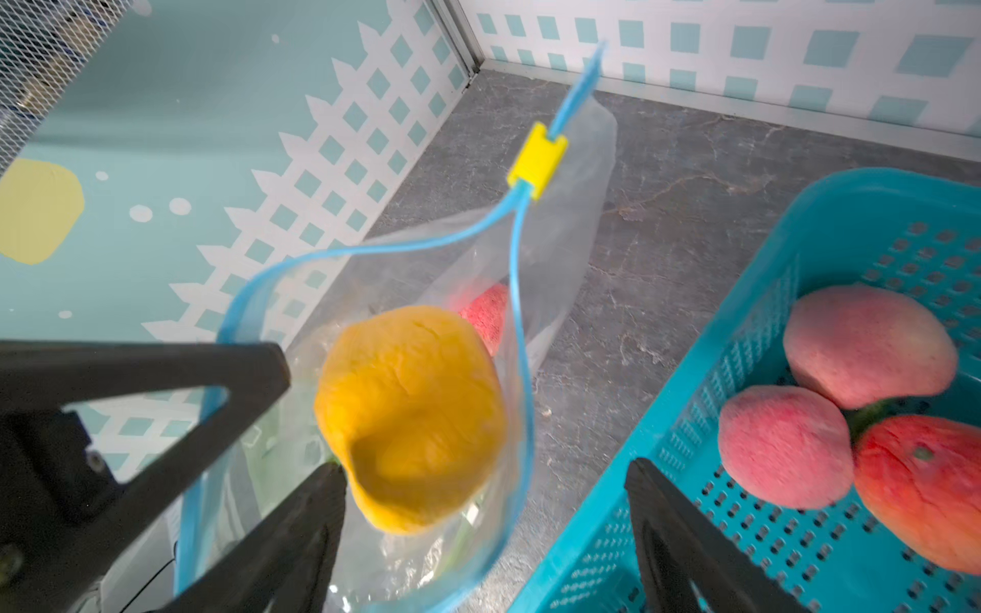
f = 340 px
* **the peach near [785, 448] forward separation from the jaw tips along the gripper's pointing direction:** 7.8 centimetres.
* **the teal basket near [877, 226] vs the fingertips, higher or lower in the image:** Higher.
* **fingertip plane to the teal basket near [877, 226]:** 13.4 centimetres.
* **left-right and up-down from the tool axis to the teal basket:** Right 22.7 centimetres and up 3.3 centimetres.
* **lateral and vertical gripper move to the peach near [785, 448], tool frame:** Right 17.1 centimetres and down 7.2 centimetres.
